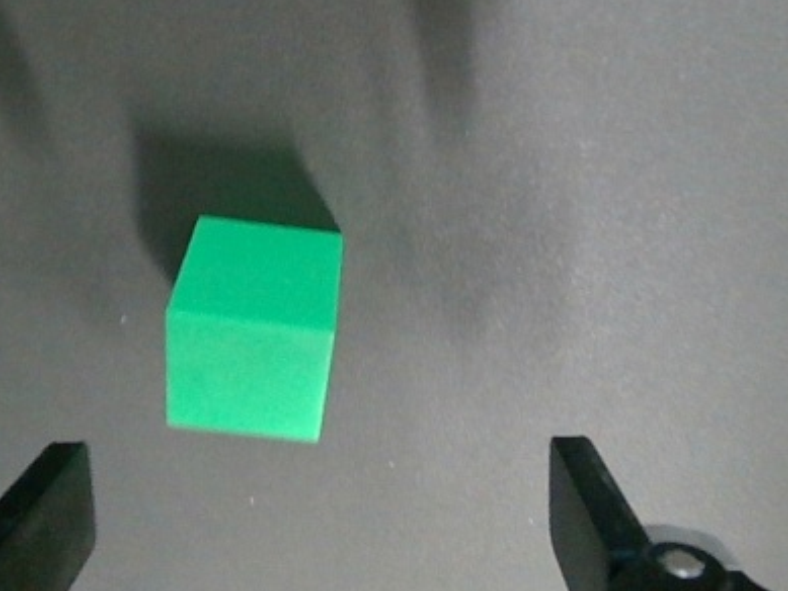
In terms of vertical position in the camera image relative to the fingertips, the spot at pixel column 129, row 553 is further down.
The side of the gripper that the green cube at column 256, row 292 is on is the left.
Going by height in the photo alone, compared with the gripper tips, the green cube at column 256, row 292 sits higher.
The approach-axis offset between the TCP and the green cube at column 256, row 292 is 0.7 cm.
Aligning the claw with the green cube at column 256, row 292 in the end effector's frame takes 1.5 cm left and 4.1 cm up.
